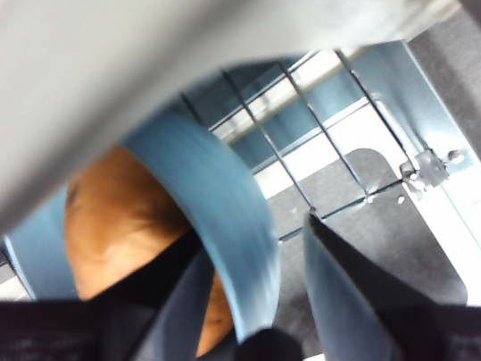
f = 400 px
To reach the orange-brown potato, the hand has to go left.
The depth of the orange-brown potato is five inches.
